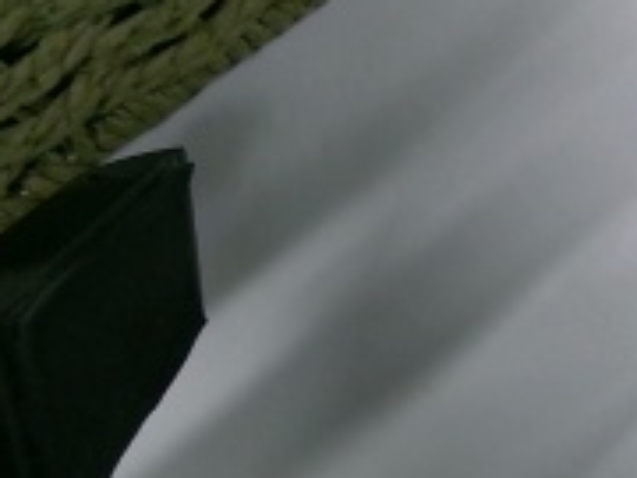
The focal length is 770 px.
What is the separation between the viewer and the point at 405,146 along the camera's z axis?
0.130m

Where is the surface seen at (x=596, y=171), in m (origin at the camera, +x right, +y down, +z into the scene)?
(0.047, -0.011, 0.125)

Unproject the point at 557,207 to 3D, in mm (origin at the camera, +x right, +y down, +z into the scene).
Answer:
(40, -5, 126)

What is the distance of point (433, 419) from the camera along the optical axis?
0.128 meters

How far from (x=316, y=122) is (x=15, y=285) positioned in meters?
0.069

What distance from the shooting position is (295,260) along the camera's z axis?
0.133m

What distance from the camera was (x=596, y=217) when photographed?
0.125 meters

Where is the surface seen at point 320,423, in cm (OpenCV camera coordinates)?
(0.1, 3.0, 13.1)

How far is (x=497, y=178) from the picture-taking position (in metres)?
0.128

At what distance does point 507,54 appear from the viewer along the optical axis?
128 mm

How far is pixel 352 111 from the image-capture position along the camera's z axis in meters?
0.132

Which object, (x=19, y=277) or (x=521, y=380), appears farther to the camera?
(x=521, y=380)

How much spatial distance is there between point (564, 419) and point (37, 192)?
0.093 metres

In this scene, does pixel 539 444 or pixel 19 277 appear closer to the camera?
pixel 19 277

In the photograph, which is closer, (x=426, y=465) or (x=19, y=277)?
(x=19, y=277)

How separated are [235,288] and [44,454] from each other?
0.063m

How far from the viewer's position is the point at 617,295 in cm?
12.4

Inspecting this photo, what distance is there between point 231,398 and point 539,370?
51 mm

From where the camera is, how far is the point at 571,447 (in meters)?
0.124

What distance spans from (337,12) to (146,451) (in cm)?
7.9

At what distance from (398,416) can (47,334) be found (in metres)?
0.071
